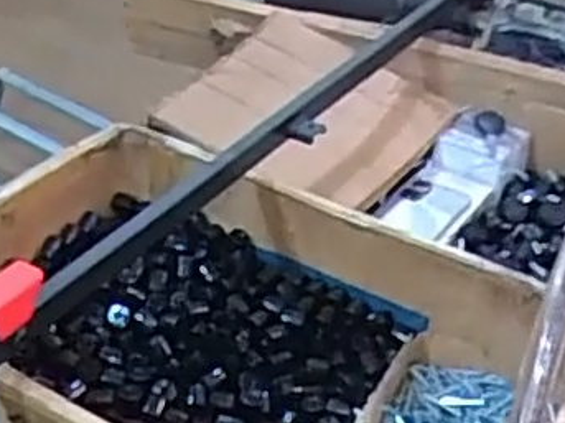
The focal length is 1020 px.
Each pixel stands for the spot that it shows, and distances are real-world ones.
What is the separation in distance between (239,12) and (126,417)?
63.4cm

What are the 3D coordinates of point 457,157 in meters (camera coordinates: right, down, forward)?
(0.196, -0.061, 1.167)

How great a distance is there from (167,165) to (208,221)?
0.074 m

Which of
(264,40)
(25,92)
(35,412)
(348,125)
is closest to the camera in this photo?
(35,412)

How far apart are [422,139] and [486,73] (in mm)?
114

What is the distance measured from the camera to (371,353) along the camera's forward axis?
932 mm

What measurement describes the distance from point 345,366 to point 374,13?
0.636m

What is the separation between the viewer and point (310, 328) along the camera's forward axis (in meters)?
0.947

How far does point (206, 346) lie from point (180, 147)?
8.61 inches

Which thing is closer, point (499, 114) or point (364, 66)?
point (364, 66)

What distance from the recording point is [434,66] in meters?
1.222

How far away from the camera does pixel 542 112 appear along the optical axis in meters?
1.175

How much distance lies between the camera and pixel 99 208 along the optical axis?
3.457ft

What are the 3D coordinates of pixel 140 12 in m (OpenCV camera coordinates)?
(-0.200, -0.282, 1.421)

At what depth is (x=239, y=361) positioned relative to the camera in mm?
925

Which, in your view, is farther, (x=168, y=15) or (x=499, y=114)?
(x=168, y=15)

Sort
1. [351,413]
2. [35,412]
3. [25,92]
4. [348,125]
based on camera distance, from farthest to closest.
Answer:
[25,92] → [348,125] → [351,413] → [35,412]

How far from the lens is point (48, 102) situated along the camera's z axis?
9.085 feet

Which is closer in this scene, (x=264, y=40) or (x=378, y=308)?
(x=378, y=308)

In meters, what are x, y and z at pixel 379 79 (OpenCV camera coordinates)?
(0.114, -0.156, 1.212)

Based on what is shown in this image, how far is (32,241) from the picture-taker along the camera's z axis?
3.274 feet

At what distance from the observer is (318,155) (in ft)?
3.628

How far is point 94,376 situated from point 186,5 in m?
0.633
